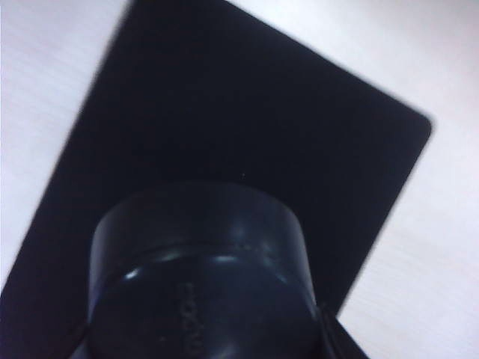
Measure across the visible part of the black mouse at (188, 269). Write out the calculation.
Actual size ~ 5.8 cm
Edges: (90, 269), (309, 269)
Size in pixels = 309 - 90 = 219 px
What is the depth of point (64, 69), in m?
0.165
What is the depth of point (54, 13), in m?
0.161
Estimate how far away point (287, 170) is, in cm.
19.0
